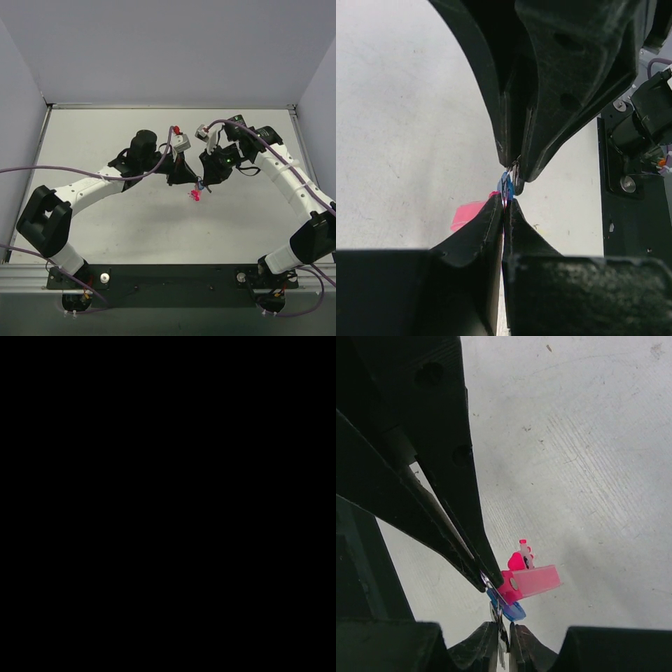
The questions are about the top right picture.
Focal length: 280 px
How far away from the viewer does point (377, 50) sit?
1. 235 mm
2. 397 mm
2
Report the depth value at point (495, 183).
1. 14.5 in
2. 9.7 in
1
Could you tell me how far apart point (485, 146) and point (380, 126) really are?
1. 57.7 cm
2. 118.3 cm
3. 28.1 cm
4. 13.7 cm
4
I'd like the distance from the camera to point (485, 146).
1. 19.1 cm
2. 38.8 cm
2
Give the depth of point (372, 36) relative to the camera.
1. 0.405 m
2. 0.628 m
1
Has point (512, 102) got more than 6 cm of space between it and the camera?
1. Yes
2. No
1
